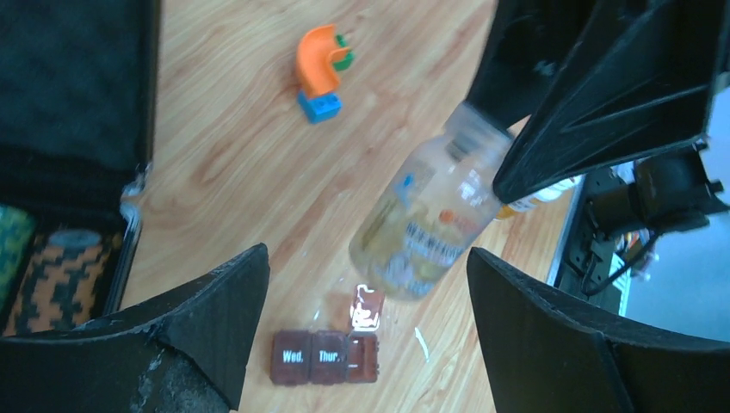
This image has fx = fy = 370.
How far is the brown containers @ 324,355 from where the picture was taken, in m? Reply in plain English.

It's roughly 0.289 m from the lens.

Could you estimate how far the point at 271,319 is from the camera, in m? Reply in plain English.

0.303 m from the camera.

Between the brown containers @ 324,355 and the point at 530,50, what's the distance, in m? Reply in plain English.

Straight line: 0.247 m.

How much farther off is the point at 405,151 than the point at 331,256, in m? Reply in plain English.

Something like 0.076 m.

